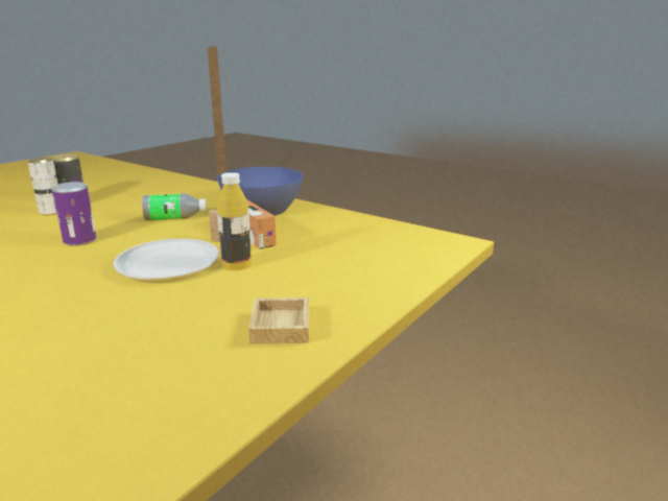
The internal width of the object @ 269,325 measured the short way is 6.9 centimetres.
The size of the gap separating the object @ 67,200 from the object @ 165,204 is 11.6 centimetres.
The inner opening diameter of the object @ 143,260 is 18.3 centimetres.
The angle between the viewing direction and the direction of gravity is 68°.
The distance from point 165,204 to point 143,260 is 23.6 centimetres.
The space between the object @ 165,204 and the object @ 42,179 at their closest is 22.6 centimetres.
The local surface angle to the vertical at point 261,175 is 18°.
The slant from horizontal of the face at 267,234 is 90°.
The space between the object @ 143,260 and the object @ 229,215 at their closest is 0.8 centimetres.
